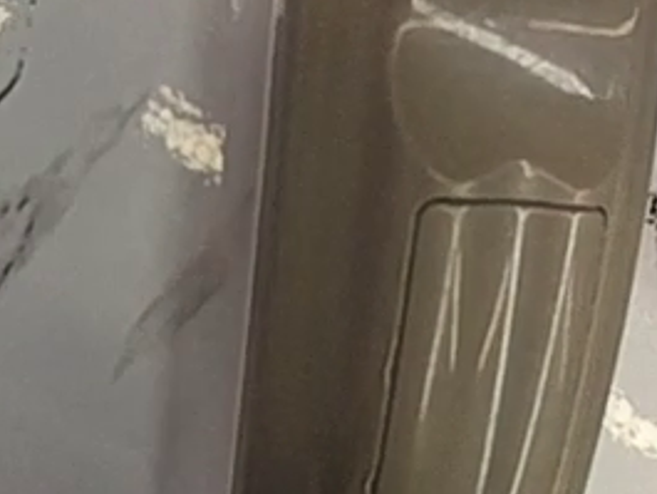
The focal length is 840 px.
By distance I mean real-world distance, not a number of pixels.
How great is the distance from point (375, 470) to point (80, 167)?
50 millimetres

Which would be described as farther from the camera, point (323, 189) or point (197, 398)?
point (197, 398)

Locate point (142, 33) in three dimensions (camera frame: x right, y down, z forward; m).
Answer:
(-0.022, -0.026, 0.097)

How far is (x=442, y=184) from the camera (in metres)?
0.087

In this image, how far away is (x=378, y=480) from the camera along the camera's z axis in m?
0.092

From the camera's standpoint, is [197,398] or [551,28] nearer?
[551,28]

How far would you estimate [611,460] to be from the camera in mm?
131

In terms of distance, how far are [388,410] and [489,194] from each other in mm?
26

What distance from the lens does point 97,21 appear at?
0.311 ft

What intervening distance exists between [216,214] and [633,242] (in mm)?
52

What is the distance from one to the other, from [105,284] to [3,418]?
0.073 feet

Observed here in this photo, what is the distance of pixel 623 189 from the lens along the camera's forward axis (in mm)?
95

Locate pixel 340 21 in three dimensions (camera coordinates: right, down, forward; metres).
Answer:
(0.002, -0.023, 0.084)

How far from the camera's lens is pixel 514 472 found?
97 millimetres

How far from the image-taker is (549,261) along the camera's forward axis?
93 mm

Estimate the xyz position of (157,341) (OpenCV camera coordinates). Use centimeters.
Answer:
(-2.2, 1.2, 10.5)

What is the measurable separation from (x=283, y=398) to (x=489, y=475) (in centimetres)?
2.6

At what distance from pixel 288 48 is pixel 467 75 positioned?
19mm

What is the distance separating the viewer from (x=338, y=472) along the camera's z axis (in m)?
0.093

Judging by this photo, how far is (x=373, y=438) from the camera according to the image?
9.2cm
